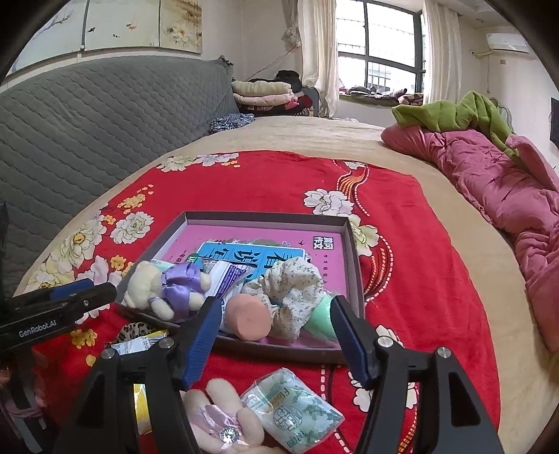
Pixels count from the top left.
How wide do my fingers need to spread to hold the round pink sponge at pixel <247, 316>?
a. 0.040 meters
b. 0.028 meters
a
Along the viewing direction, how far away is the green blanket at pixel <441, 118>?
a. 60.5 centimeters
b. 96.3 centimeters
a
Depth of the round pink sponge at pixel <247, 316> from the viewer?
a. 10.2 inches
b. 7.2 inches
b
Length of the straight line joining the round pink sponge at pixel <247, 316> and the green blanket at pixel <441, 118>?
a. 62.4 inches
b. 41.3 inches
b
